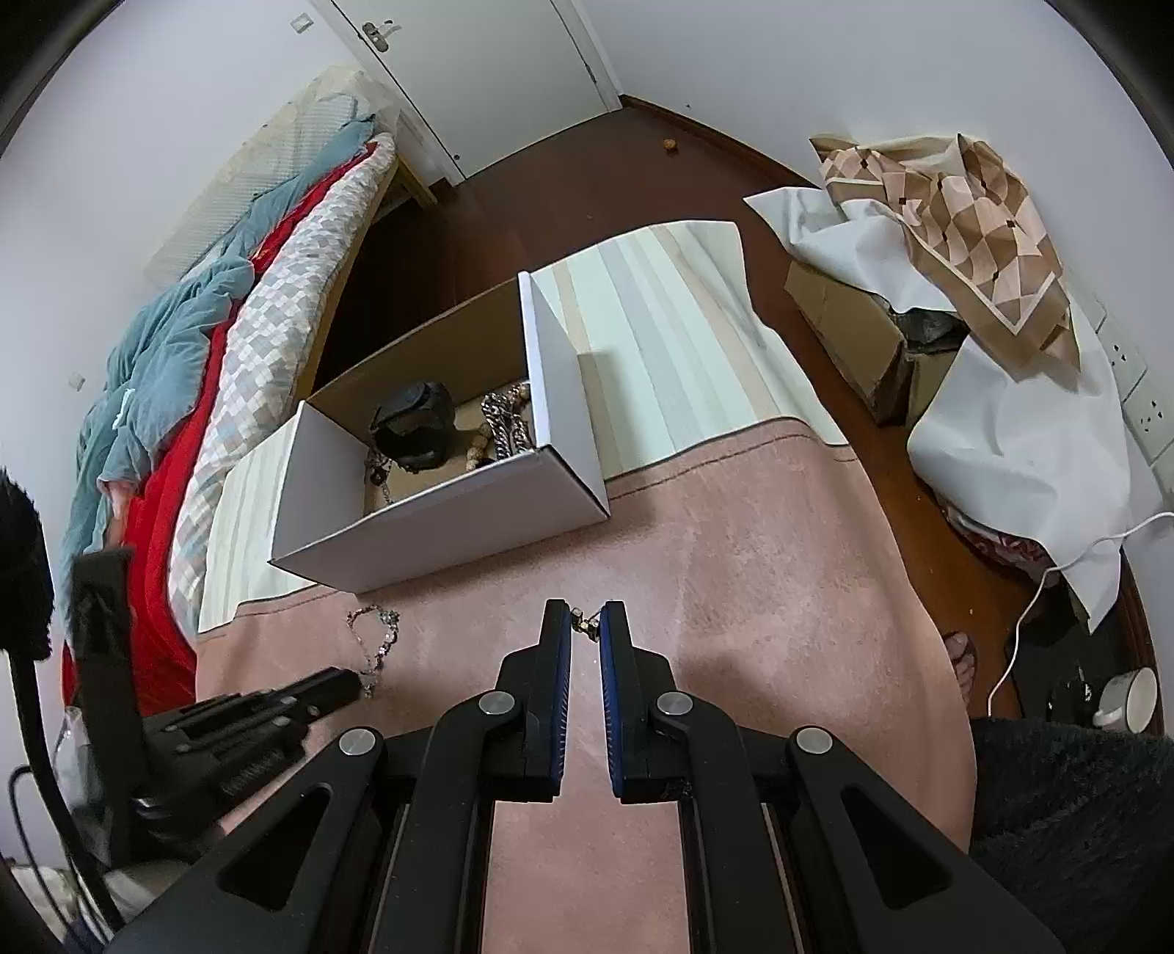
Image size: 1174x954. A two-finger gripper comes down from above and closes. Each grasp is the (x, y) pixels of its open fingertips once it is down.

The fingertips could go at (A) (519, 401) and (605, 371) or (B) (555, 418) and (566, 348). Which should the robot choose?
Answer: A

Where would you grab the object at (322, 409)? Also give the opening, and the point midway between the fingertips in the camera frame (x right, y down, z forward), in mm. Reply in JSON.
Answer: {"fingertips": [[522, 404], [601, 358]], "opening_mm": 44, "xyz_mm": [-11, -56, 211]}

